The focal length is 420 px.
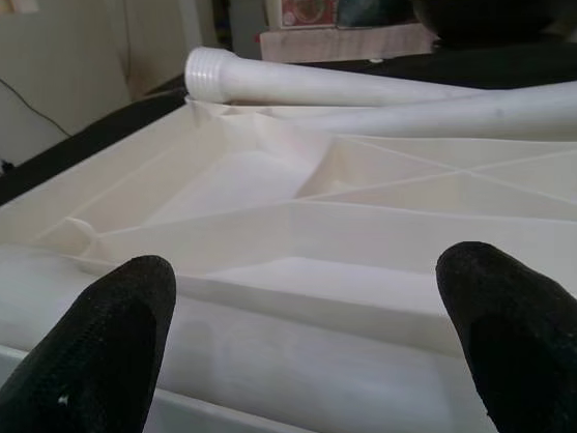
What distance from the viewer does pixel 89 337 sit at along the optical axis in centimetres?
6.4

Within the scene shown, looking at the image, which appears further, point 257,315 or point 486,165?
point 486,165

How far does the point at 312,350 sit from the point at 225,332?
0.097ft

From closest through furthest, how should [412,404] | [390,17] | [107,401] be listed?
[107,401] < [412,404] < [390,17]

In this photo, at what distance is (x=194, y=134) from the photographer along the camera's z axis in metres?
0.36

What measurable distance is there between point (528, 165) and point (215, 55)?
0.922 ft

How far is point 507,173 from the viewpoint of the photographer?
275 mm

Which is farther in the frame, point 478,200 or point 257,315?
point 478,200

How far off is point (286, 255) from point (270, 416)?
0.12 m

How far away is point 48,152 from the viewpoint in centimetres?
43.4

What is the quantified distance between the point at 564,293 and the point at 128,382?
0.249 ft

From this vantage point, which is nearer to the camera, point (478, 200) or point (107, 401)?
point (107, 401)

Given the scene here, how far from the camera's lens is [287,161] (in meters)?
0.36

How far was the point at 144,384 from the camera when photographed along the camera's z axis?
0.250 feet

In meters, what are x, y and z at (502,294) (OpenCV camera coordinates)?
(0.038, 0.014, 0.078)

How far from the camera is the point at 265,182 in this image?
13.12 inches

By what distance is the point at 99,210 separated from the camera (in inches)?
10.31

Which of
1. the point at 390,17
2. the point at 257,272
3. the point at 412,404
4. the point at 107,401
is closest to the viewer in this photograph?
the point at 107,401

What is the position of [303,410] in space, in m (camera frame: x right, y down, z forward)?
(0.004, 0.055, 0.120)

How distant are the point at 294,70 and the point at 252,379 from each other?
1.059ft

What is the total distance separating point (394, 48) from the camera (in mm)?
1206

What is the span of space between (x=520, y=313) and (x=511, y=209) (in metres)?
0.18

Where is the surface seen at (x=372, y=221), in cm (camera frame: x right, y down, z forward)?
(4.4, 0.3, 22.7)
